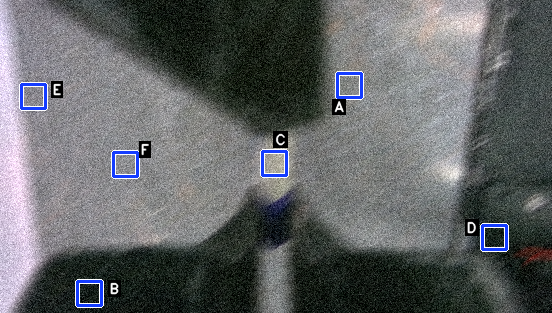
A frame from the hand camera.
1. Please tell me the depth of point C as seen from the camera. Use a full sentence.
The estimated depth of point C from the camera is 9.6 cm.
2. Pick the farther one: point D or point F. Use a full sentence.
Looking at point D and point F, the one further back is point F.
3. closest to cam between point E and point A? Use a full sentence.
In the comparison between point E and point A, the closer to the camera is point A.
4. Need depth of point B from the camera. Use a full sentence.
The distance between the lens and point B is 3.1 cm.
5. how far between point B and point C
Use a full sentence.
Point B and point C are 6.9 cm apart.
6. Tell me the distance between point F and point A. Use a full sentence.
Point A lies at a distance from point F of about 35.1 cm.
